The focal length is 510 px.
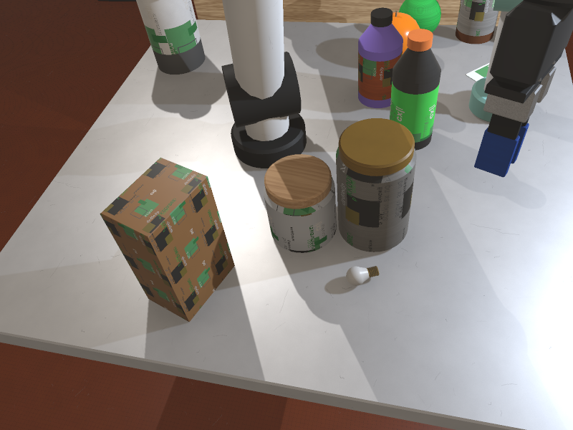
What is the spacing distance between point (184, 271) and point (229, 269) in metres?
0.09

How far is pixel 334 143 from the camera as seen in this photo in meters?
0.74

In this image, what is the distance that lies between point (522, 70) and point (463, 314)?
321 mm

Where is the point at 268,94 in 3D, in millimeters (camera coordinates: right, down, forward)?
(-22, -152, 642)

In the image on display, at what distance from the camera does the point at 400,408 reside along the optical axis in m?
0.49

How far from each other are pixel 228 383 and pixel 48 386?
3.105 ft

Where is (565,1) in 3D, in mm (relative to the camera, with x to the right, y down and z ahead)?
(151, -116, 275)

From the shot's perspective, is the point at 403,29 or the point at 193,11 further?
the point at 193,11

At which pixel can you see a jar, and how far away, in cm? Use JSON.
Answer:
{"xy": [300, 203], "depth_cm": 55.0}

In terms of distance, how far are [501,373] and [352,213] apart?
0.715 feet

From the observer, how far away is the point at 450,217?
63.2cm

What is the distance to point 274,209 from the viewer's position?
56.9 cm

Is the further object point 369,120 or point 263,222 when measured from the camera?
point 263,222

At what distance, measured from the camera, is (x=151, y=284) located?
21.70 inches

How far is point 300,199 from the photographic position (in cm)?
54.9

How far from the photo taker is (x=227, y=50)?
945 millimetres

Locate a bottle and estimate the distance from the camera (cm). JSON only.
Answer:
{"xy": [378, 59], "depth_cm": 72.4}

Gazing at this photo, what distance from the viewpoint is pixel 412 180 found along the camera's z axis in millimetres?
547

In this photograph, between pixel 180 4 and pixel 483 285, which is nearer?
pixel 483 285

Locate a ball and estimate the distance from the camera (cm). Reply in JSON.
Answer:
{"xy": [423, 13], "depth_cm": 85.1}
